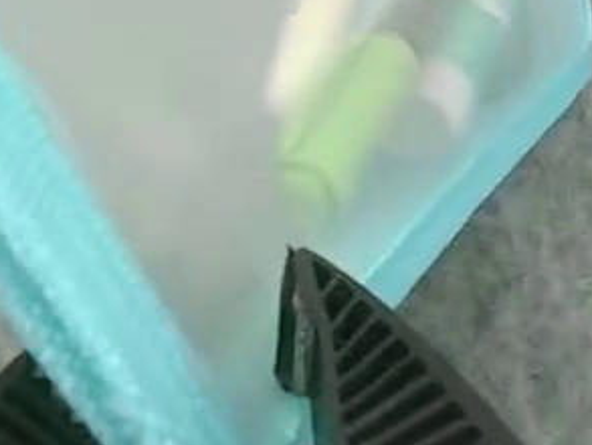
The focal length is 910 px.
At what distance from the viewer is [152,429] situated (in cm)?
10.1

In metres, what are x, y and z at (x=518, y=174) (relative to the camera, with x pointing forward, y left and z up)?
(0.247, -0.061, 0.013)

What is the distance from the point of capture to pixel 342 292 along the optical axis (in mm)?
123

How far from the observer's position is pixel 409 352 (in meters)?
0.110

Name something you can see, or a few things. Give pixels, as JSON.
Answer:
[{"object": "stationery", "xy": [386, 55]}]

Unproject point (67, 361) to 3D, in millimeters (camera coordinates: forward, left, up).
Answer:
(96, 24, -14)

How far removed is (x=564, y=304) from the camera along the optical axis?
0.252 m

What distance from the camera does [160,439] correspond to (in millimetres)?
102

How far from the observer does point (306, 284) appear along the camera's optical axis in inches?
4.88

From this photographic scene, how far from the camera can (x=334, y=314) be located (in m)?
0.122

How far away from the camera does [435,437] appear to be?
0.325 feet
